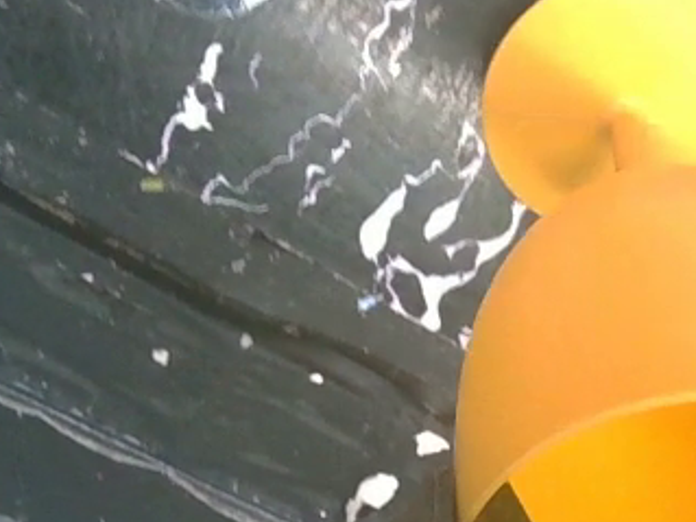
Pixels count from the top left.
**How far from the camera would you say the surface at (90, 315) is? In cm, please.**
roughly 32.6 centimeters

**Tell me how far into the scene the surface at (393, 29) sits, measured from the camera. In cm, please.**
roughly 27.2 centimeters

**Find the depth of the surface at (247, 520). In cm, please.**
roughly 35.4 centimeters

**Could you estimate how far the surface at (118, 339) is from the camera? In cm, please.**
roughly 32.9 centimeters

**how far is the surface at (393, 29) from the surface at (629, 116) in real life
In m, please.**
roughly 0.072 meters

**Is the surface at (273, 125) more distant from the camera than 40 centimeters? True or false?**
false

